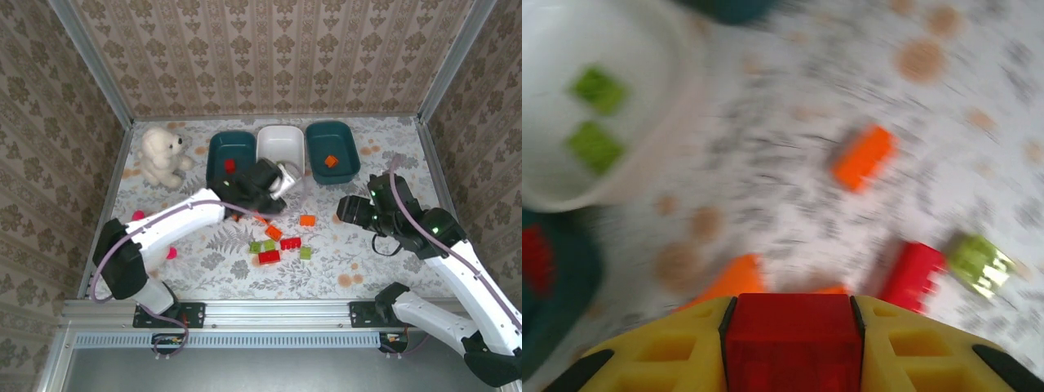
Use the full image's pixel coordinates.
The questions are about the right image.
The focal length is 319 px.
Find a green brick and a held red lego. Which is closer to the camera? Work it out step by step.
Green brick: pixel (979, 263), depth ≈ 21.5 cm
Held red lego: pixel (790, 331), depth ≈ 7.4 cm
Compare the depths: 7.4 < 21.5
Closer: held red lego
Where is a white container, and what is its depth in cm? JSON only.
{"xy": [555, 42], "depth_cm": 29.6}
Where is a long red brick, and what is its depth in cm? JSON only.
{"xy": [913, 273], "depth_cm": 20.8}
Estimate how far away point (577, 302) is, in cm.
22.9
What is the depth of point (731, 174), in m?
0.26
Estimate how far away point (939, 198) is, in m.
0.24
